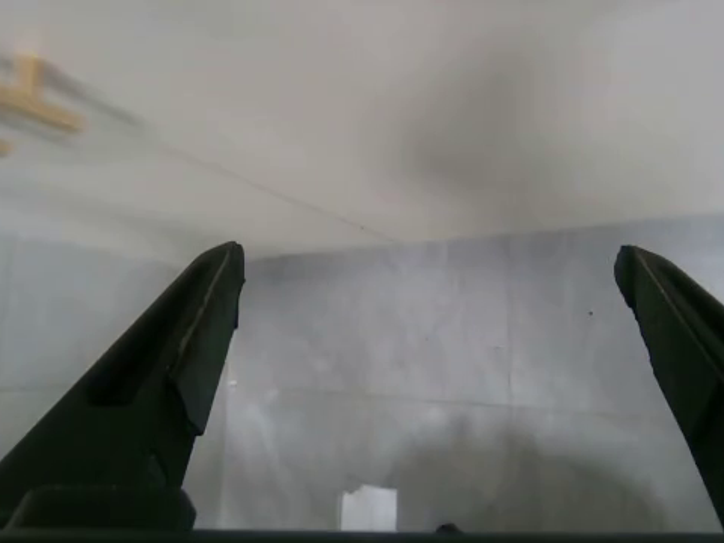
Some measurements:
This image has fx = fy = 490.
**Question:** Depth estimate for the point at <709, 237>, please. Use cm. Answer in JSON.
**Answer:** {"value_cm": 57.1}

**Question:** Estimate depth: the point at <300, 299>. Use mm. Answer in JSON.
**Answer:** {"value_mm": 909}

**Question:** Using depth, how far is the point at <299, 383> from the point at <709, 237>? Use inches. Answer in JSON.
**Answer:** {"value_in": 26.4}

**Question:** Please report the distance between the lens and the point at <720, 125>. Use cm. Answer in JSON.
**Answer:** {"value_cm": 30.9}

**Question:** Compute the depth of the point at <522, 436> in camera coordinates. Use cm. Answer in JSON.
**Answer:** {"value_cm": 66.5}

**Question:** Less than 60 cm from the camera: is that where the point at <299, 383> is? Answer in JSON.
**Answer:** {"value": false}

